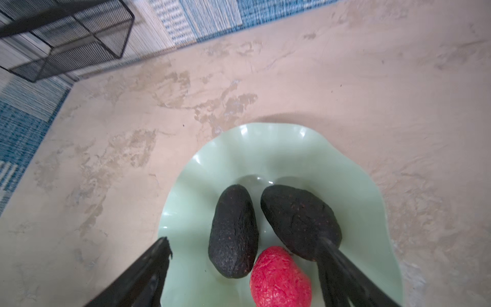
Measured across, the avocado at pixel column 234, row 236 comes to five centimetres.
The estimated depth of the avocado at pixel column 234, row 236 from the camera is eighteen centimetres.
